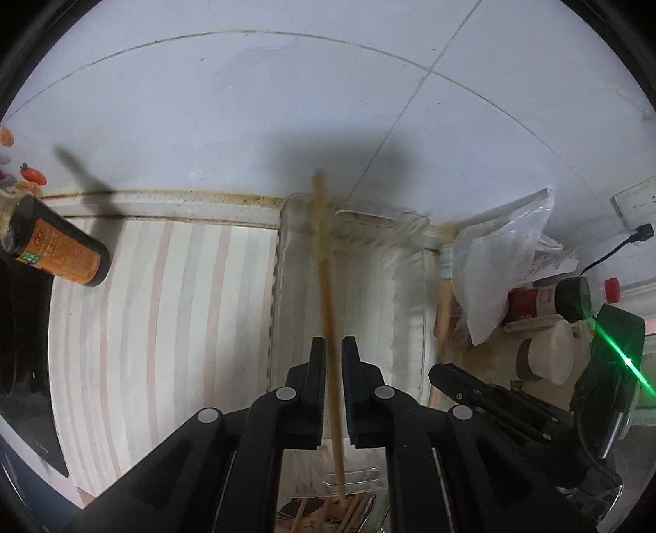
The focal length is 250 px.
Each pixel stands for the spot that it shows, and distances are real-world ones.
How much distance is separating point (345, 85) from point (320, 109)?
27mm

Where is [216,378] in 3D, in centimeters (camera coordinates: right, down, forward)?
(-13.0, 11.4, 24.9)

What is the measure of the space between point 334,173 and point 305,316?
157 millimetres

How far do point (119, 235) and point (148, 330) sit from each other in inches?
5.46

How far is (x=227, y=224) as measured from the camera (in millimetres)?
284

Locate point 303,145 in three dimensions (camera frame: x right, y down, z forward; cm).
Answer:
(-2.1, -10.2, 17.5)

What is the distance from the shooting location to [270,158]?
0.634 ft

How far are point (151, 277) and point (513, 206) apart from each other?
1.356 ft

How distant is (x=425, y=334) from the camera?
1.030ft

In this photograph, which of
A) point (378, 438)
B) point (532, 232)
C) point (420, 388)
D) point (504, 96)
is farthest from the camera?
point (420, 388)

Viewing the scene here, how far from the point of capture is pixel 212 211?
26.4 cm

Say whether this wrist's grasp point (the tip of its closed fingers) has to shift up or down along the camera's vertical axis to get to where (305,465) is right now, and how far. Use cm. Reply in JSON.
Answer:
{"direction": "down", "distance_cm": 19.7}

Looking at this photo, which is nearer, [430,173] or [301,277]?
[430,173]

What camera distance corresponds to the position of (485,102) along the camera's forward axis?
10.6 centimetres

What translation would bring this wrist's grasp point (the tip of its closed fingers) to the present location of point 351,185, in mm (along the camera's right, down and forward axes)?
(20, -122, 97)

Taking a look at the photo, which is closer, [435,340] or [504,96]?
[504,96]

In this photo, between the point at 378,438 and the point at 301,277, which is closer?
the point at 378,438

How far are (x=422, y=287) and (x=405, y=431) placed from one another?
29.0 cm

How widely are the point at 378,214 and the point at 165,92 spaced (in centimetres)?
23.7

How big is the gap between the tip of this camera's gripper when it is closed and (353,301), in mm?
173

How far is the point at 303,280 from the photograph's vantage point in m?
0.29

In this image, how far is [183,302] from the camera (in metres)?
0.26

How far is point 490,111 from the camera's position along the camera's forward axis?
112 mm

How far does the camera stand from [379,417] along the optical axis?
6.9 centimetres

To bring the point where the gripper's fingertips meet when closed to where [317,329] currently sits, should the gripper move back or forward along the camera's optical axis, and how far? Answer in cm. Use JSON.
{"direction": "forward", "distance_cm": 15.1}

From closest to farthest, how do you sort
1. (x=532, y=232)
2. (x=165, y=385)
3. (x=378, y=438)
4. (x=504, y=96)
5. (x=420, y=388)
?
(x=378, y=438) → (x=504, y=96) → (x=532, y=232) → (x=165, y=385) → (x=420, y=388)

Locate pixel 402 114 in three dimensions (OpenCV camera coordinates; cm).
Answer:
(4.7, -10.6, 13.4)
